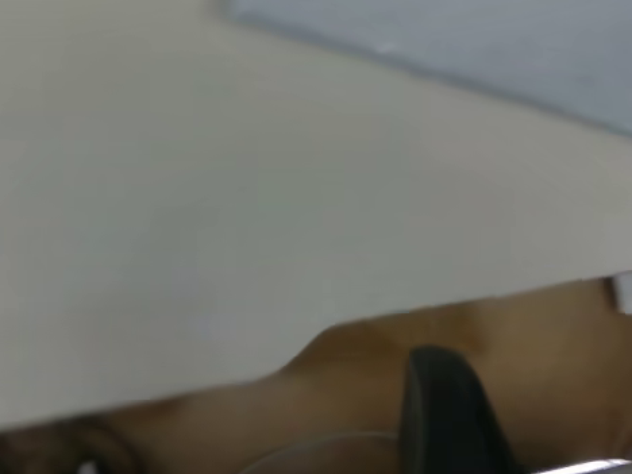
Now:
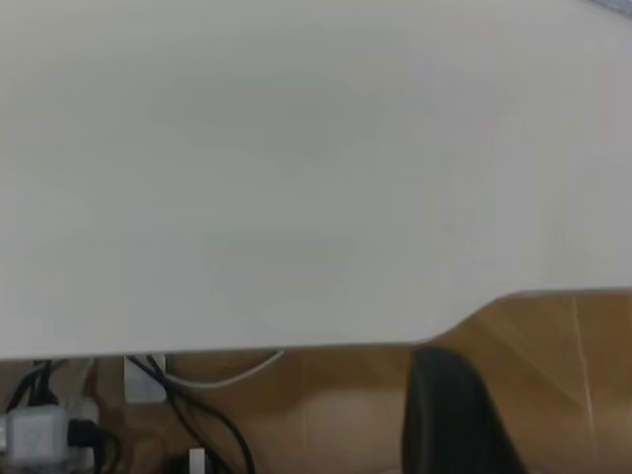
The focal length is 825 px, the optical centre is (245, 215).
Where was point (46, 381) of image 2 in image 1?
out of view
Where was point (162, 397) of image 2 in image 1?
hidden
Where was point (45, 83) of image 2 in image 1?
out of view
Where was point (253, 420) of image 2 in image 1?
[138, 425]
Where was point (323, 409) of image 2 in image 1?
[205, 403]
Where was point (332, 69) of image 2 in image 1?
[158, 137]
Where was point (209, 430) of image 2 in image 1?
[95, 442]
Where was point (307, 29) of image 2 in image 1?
[129, 101]
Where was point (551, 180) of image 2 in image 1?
[360, 218]
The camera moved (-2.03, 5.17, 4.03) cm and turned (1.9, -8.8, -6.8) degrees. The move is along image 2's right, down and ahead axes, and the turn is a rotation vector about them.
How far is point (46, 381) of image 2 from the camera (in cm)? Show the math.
Same point in image 1: out of view, so can't triangulate
Estimated depth ≈ 135.7 cm
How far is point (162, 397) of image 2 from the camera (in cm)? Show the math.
Same point in image 1: hidden, so can't triangulate
Estimated depth ≈ 135.3 cm
